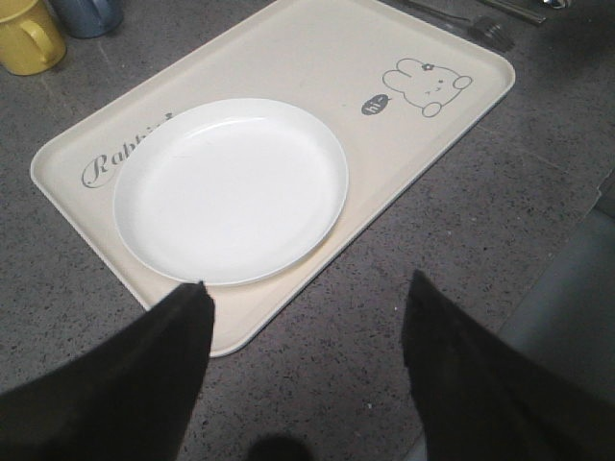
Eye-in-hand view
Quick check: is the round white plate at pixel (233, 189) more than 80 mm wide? yes
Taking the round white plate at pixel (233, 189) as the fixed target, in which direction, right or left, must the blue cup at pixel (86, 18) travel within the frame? right
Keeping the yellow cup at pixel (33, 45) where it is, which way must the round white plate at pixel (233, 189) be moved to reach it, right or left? left
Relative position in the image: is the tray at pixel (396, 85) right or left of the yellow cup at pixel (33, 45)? right
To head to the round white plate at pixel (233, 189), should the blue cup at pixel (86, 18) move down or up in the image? down
